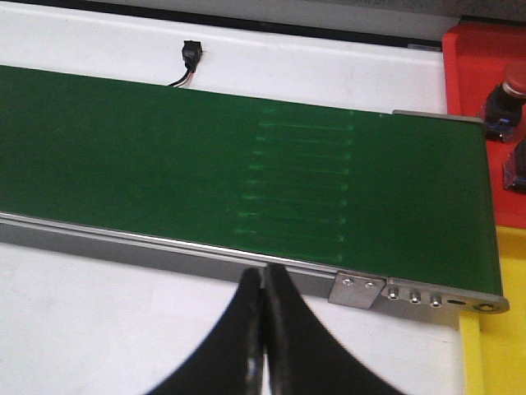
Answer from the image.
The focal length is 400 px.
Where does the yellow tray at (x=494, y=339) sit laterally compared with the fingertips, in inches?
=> I'd say 7.1 in to the right.
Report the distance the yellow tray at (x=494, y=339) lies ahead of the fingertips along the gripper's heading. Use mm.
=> 155 mm forward.
